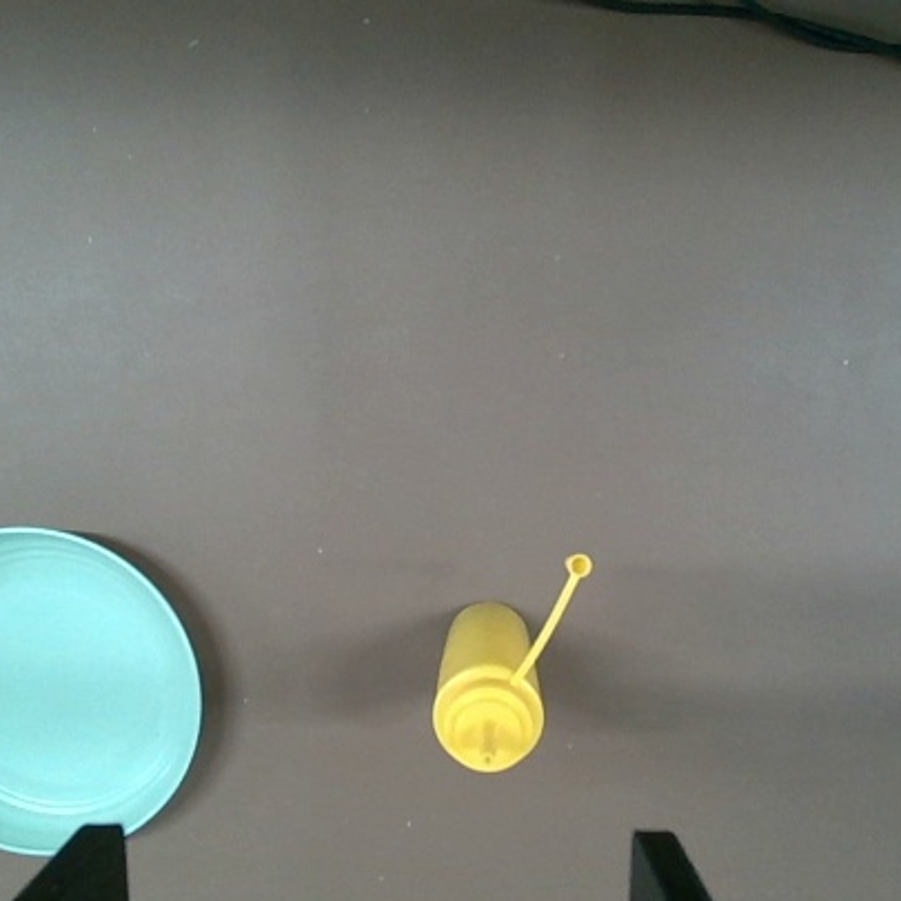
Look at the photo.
Question: Does reaching the yellow squeeze bottle mean moving the hand left or right?
Answer: Right.

Question: Does reaching the mint-green plate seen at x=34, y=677 mean moving the hand left or right?
Answer: Left.

Question: Is the gripper going to be short of the yellow squeeze bottle even after moving 20 inches in the direction it points?
Answer: No.

Question: How far ahead along the tool axis is the mint-green plate from the TCP?
Answer: Approx. 13.8 inches.

